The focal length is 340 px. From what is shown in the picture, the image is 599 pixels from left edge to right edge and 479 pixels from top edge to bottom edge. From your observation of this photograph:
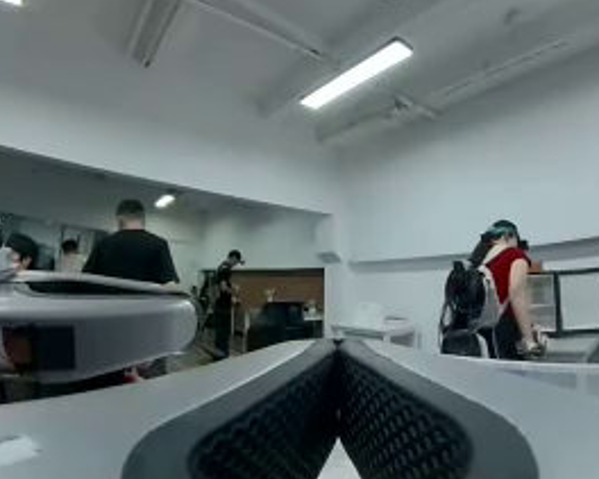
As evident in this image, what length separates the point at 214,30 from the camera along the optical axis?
9.188ft

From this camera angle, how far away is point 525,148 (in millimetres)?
2596

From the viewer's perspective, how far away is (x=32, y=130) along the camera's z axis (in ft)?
8.699

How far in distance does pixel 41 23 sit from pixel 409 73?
377.1 cm

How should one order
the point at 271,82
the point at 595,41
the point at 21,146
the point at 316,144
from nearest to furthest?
the point at 595,41
the point at 21,146
the point at 271,82
the point at 316,144

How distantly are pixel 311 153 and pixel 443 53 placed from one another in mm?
2159

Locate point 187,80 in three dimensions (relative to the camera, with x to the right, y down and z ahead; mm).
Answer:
(-1300, -1723, 3501)

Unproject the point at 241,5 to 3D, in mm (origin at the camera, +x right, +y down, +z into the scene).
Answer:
(-544, -1946, 2472)

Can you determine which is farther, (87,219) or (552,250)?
(87,219)

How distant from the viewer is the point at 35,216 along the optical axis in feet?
14.831

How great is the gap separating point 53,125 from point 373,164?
11.653 ft

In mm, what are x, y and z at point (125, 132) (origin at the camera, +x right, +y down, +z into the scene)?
(-1746, -993, 3143)

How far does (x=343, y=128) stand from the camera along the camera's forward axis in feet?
13.379

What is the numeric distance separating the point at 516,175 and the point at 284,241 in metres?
3.683

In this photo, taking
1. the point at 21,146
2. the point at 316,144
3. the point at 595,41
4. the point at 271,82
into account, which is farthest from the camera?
the point at 316,144

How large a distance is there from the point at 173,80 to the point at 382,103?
2.361 meters

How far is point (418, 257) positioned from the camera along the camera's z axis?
3.614 meters

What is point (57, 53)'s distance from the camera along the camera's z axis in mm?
2701

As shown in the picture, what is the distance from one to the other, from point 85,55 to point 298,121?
262.9 cm

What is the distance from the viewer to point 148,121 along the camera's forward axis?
10.733 feet

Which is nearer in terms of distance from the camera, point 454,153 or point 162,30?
point 162,30

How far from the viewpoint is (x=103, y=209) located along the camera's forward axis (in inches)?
198.99
